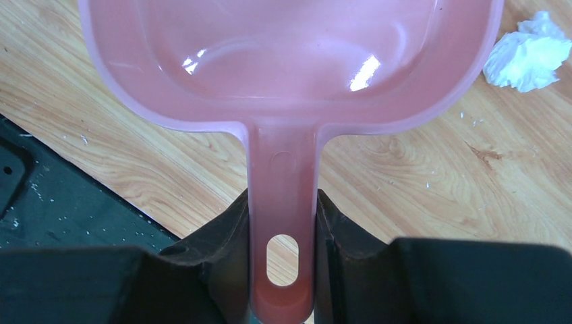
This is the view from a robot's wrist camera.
For the pink dustpan at pixel (x=291, y=61) and the spot at pixel (x=398, y=221), which is farther from the camera? the spot at pixel (x=398, y=221)
How far from the camera would you say the spot at pixel (x=135, y=193) is? 0.224m
Say the depth of the spot at pixel (x=247, y=68). 0.129m
Are the camera and the spot at pixel (x=244, y=279) separated by more than 0.06m? yes
Seen from the camera, which is farther off, the spot at pixel (x=236, y=150) or the spot at pixel (x=215, y=48)? the spot at pixel (x=236, y=150)
I'd like the distance from the camera to the spot at pixel (x=32, y=140). 0.213m
